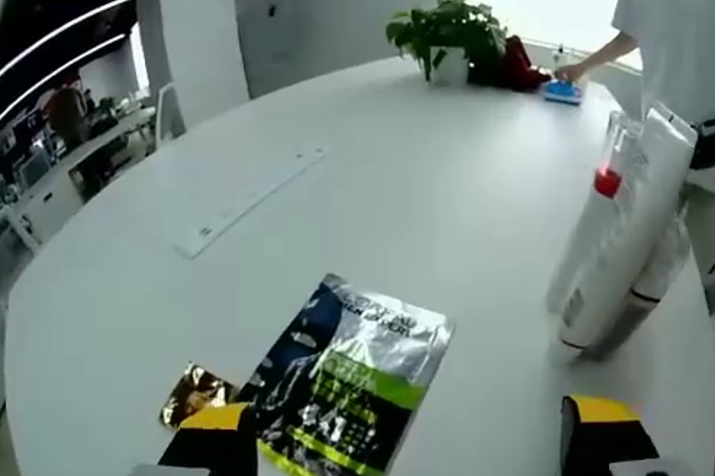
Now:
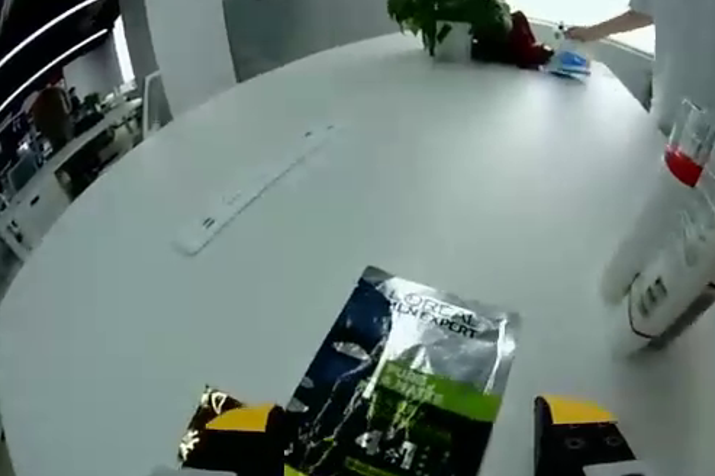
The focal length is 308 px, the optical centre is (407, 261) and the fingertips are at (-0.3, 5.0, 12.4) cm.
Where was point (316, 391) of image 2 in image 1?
[273, 370]
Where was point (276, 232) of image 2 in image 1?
[260, 243]
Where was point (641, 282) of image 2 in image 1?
[568, 292]
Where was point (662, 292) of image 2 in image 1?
[580, 301]
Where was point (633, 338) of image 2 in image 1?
[566, 348]
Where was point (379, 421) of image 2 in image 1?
[318, 398]
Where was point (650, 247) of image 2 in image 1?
[579, 258]
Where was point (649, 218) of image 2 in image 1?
[580, 231]
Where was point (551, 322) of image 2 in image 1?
[487, 329]
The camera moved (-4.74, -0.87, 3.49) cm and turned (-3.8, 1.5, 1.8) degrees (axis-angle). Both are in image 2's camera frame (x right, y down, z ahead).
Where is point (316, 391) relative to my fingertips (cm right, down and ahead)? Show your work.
Same point in image 1: (273, 370)
Lens distortion: too large to triangulate
Estimated depth ≈ 17.1 cm
Right of the camera ≈ -5.6 cm
Down from the camera ≈ 8.0 cm
Offset = (right, down, depth) − fingertips = (-5.6, 8.0, 17.1) − (-0.3, 5.0, 12.4) = (-5.3, 3.0, 4.7) cm
Between the fingers? no
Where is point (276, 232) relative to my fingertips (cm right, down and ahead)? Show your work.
Same point in image 1: (260, 243)
Lens distortion: too large to triangulate
Estimated depth ≈ 27.0 cm
Right of the camera ≈ -12.3 cm
Down from the camera ≈ -2.7 cm
Offset = (right, down, depth) − fingertips = (-12.3, -2.7, 27.0) − (-0.3, 5.0, 12.4) = (-12.0, -7.7, 14.6) cm
Between the fingers? no
